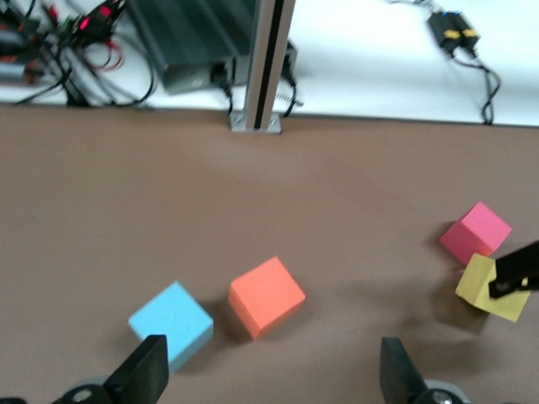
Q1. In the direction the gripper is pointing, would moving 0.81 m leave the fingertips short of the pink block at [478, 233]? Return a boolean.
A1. False

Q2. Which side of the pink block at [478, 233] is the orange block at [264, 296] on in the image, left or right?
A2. Left

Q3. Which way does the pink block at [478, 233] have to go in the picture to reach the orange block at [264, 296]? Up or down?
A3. Down

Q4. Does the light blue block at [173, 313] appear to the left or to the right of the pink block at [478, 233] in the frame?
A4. Left

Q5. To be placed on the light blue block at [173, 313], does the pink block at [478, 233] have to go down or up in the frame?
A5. Down

